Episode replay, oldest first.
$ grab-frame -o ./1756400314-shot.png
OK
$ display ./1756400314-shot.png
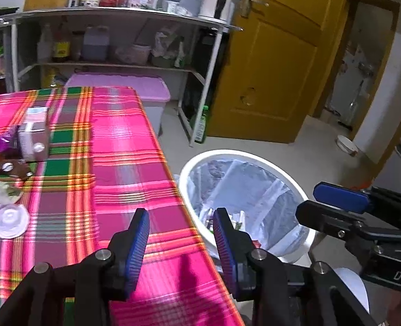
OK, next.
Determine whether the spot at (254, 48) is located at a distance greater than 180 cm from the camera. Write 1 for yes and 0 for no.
0
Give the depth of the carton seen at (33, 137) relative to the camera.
Roughly 20.5 cm.
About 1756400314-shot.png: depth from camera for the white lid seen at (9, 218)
Roughly 15.4 cm.
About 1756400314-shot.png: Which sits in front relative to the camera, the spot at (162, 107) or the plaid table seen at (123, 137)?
The plaid table seen at (123, 137).
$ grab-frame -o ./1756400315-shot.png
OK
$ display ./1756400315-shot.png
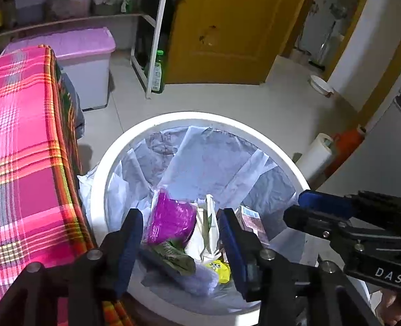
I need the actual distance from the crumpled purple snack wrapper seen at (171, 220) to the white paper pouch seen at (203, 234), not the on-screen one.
Roughly 4.4 cm.
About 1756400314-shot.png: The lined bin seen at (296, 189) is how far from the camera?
Roughly 38.3 cm.
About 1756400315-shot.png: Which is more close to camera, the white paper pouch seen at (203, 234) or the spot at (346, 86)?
The white paper pouch seen at (203, 234).
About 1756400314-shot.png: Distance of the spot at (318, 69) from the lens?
Roughly 129.2 cm.
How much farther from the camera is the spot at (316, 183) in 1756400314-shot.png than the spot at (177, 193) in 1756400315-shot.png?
99.2 cm.
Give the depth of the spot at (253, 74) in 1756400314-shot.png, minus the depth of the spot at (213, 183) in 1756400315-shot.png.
88.0 cm.
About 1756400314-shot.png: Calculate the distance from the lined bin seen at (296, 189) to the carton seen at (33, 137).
Roughly 44.1 cm.
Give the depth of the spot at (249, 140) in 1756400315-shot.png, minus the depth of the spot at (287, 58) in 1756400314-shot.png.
-90.0 cm.
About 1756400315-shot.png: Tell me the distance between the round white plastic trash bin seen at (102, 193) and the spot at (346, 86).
Roughly 258.7 cm.
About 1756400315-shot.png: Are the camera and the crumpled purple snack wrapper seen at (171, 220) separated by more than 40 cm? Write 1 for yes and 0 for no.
0
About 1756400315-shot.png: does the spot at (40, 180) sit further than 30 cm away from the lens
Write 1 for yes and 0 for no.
0
